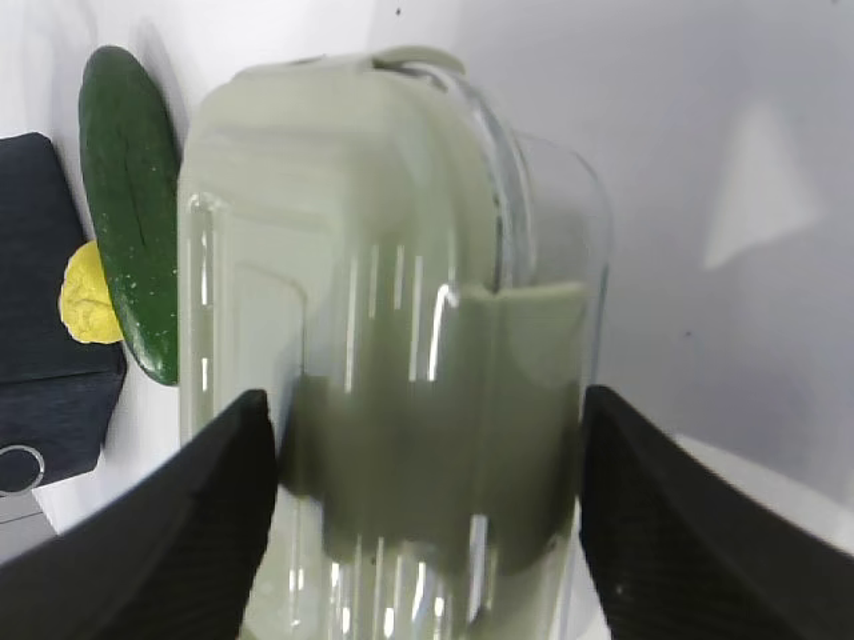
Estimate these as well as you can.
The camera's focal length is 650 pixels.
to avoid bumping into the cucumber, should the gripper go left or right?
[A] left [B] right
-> [B]
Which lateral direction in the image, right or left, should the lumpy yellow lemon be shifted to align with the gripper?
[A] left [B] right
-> [B]
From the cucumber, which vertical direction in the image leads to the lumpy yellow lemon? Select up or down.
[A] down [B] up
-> [A]
